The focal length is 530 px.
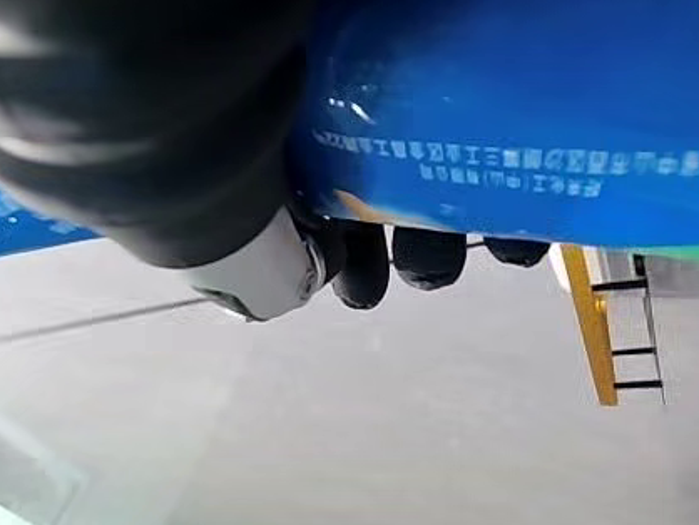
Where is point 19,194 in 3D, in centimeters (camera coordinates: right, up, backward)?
(-4.4, 0.9, -7.4)

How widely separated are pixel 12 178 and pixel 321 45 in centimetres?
4.5

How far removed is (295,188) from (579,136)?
0.171ft

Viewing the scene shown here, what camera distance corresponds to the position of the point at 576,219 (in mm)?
74

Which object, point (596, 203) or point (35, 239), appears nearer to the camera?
point (596, 203)

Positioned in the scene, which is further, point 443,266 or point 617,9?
point 443,266

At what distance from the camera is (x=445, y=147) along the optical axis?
0.080 m

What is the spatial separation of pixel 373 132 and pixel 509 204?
0.024 meters

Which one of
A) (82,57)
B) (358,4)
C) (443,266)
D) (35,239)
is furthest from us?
(443,266)

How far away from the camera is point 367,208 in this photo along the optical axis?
9.7cm

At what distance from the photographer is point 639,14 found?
5.7 cm

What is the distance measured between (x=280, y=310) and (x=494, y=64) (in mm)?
71

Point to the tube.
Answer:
(581, 101)

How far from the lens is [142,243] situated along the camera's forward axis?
87mm

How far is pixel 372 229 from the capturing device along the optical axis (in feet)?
0.453

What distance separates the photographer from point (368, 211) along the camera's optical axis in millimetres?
98

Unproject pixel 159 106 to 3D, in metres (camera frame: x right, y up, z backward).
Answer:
(-0.021, 0.017, -0.060)

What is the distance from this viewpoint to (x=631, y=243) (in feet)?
0.244
